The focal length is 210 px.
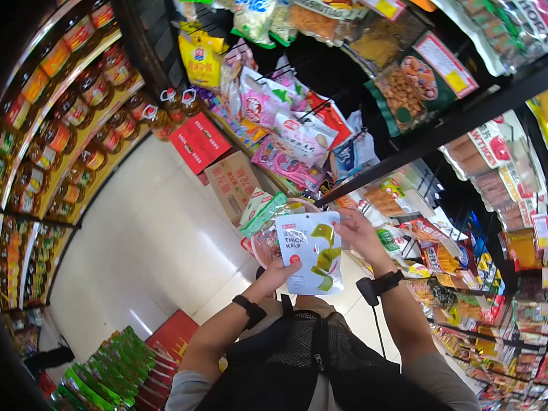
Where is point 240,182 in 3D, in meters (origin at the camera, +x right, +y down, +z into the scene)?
(-0.185, -0.122, 1.140)

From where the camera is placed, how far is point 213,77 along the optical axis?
2.943ft

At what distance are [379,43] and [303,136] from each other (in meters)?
0.433

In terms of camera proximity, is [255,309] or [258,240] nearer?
[255,309]

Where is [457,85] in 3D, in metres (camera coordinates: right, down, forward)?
(0.242, -0.168, 0.168)

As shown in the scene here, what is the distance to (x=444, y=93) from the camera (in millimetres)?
269

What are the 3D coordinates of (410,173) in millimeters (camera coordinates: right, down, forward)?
(421, -102, 555)

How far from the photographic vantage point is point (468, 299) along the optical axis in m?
0.579

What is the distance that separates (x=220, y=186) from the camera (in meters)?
1.118

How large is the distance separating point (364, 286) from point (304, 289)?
0.182 meters

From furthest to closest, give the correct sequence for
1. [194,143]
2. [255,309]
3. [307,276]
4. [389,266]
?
[194,143], [307,276], [255,309], [389,266]

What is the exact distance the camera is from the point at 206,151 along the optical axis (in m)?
1.207

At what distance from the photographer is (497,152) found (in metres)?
0.253

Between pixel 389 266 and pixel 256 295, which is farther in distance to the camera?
pixel 256 295

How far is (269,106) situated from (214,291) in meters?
1.164

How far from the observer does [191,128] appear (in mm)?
1213

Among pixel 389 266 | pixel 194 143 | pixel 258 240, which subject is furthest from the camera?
pixel 194 143

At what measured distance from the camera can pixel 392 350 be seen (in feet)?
1.099

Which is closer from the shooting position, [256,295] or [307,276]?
[256,295]

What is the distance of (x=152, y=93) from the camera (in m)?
1.277

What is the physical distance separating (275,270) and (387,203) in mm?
416

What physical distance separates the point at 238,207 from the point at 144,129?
0.979 metres

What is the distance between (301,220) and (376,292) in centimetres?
24.5
